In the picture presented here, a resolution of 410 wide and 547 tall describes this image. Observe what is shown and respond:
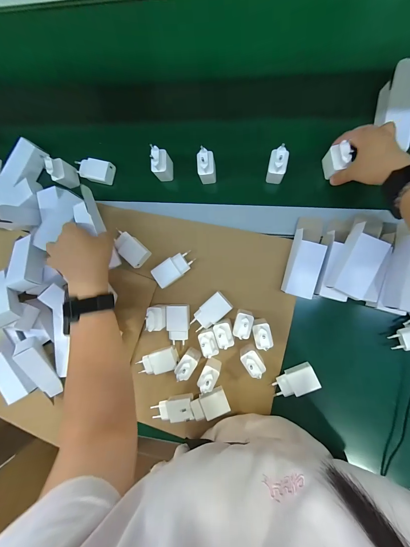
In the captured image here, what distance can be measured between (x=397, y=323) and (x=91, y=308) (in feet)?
1.563

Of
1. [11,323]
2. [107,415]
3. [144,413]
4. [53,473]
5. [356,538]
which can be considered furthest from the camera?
[144,413]

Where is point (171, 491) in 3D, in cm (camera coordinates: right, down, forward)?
(-2.6, 16.8, 18.3)

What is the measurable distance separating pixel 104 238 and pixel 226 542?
1.132 feet

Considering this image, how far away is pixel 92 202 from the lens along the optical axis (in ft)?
1.252

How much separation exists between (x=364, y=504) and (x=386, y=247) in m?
0.299

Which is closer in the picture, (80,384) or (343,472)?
(343,472)

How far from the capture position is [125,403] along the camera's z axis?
0.966ft

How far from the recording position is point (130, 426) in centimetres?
28.8

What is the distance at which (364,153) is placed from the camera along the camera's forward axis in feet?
1.128

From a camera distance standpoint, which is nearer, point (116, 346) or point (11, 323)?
point (116, 346)

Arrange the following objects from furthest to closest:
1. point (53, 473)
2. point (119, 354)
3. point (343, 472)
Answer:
1. point (119, 354)
2. point (53, 473)
3. point (343, 472)

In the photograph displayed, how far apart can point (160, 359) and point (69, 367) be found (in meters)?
0.163

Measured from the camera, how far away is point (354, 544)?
14.6 centimetres

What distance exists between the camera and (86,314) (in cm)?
30.1

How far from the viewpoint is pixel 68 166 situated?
1.495 feet

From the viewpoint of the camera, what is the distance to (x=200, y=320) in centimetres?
41.6

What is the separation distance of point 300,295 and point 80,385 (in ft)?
1.092

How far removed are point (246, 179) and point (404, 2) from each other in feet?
2.155

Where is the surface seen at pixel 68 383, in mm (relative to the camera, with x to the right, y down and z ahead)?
(-164, 132, 284)

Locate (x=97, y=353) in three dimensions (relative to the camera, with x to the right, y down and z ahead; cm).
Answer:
(-13.7, 10.2, 30.0)

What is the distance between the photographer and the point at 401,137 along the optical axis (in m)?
0.379

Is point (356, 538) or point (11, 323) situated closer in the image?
point (356, 538)
